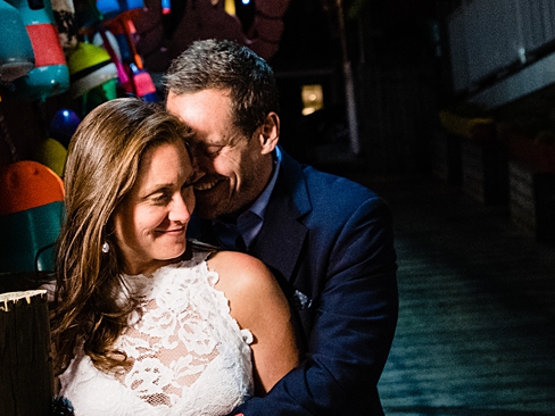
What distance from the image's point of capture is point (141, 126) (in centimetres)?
158

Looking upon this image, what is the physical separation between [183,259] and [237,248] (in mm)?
317

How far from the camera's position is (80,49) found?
254 centimetres

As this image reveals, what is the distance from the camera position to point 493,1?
10.5m

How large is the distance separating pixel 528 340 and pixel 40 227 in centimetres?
440

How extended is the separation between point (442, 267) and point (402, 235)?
1.72 metres

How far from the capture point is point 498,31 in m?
10.4

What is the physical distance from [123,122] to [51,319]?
414mm

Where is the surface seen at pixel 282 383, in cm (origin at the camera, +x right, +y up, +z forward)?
(0, -33, 156)

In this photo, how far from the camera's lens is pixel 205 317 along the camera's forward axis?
1555 millimetres

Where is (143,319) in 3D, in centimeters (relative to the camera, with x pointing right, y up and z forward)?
(-26, -22, 155)

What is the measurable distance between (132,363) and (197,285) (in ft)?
0.66

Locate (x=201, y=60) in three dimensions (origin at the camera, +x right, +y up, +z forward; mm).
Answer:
(-185, 353, 1904)

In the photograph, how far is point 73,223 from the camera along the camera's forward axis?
1.59m

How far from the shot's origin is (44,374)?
1.10 m

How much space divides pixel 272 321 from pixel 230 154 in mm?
425

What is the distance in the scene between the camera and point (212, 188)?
75.4 inches

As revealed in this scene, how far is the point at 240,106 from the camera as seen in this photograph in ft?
6.16
